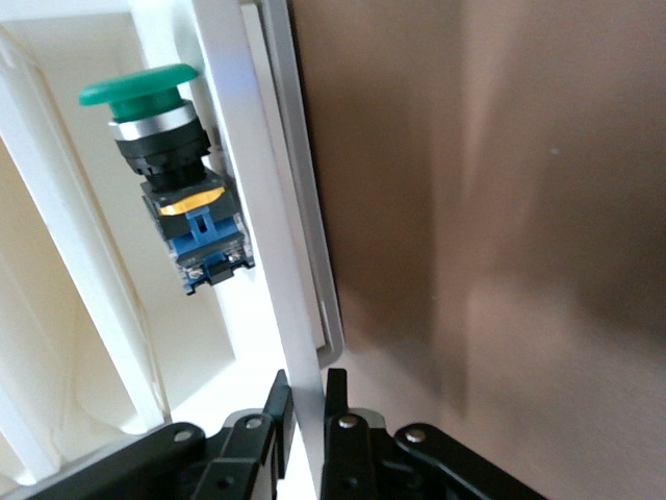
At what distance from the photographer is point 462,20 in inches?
5.24

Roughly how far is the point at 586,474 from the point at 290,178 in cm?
22.5

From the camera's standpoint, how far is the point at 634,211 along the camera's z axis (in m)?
0.10

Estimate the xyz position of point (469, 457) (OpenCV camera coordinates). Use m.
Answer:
(0.034, 0.051, 0.101)

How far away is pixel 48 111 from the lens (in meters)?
0.24

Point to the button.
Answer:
(172,176)

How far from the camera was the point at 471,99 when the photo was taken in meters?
0.14

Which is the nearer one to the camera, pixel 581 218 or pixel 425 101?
pixel 581 218

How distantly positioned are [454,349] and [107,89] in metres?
0.18

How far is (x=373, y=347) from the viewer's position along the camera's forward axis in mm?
287

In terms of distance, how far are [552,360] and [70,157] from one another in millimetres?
289

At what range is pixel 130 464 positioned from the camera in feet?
0.32

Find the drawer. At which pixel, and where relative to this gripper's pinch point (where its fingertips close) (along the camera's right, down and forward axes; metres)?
(260, 208), offset (-0.014, -0.077, -0.033)

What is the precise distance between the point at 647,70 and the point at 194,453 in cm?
14.7

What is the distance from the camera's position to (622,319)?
0.12 meters

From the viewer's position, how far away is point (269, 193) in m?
0.13

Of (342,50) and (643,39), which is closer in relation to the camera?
(643,39)

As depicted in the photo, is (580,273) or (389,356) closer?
(580,273)

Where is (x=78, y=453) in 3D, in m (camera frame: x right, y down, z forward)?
(-0.173, 0.133, 0.268)
